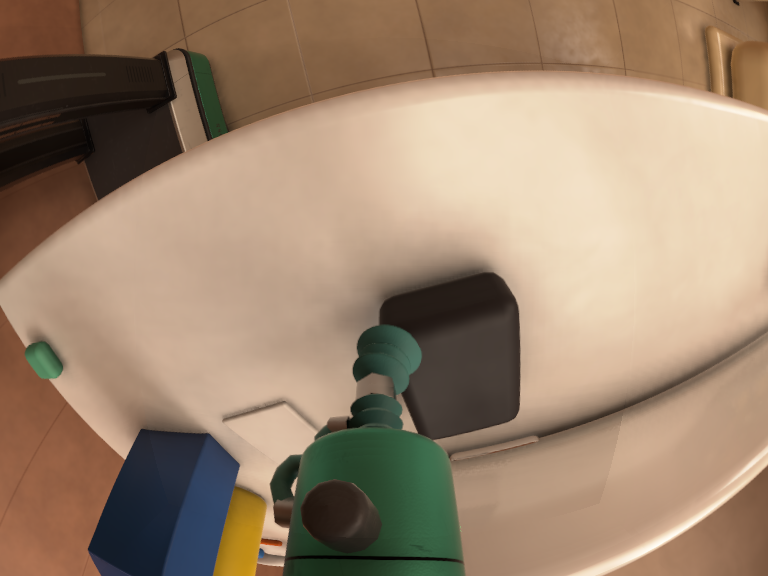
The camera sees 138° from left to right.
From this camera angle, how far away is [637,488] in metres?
0.13

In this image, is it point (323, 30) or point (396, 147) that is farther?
point (323, 30)

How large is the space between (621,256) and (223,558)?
366mm

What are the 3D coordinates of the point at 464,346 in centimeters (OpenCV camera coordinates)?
(3.0, 2.1, 11.3)

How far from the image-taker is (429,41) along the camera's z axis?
2.372 feet

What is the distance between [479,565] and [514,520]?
36mm

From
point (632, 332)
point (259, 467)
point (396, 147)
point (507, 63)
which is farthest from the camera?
point (507, 63)

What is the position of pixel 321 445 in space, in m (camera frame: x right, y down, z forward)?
(-0.014, 0.036, 0.066)

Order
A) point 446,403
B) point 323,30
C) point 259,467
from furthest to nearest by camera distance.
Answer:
point 323,30 > point 259,467 > point 446,403

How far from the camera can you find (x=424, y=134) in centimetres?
10.3

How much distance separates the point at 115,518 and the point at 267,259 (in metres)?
0.23

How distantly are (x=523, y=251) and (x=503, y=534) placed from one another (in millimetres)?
164

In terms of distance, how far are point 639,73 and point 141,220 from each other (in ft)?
4.59

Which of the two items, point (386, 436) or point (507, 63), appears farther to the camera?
point (507, 63)

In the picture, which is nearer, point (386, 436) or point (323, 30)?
point (386, 436)

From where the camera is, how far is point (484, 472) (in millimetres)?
181

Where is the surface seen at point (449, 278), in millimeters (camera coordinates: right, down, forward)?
(28, -4, 133)

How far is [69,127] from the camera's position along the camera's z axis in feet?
1.62

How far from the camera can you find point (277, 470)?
7.7 cm

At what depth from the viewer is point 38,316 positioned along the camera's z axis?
0.14 metres

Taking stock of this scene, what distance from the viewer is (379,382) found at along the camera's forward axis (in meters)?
0.10

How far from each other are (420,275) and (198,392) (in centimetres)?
15.9

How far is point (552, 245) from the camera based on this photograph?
4.91 inches
